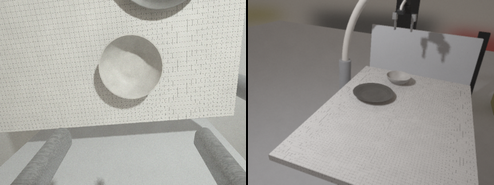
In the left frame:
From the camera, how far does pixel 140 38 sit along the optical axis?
35.5 centimetres

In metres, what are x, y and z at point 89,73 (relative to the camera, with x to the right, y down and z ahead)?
(-0.088, -0.052, 0.427)

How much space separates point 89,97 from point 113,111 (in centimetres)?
7.7

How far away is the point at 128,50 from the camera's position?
1.300 ft

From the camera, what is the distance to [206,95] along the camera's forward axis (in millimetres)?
419

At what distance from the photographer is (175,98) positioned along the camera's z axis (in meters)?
0.429

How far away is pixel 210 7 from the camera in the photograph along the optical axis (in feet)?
1.168

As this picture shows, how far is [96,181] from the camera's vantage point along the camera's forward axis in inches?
16.40

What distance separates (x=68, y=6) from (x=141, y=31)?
0.597 feet

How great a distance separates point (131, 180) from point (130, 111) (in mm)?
178

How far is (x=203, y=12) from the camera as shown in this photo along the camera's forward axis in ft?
1.182

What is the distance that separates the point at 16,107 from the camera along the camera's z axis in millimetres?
477

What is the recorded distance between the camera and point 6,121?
49.4 centimetres

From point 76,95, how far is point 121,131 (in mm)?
269

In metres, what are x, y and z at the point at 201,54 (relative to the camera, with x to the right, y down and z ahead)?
(0.199, -0.096, 0.389)

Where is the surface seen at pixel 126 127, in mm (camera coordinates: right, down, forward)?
(17, 147, 659)

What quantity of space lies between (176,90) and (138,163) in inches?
9.25
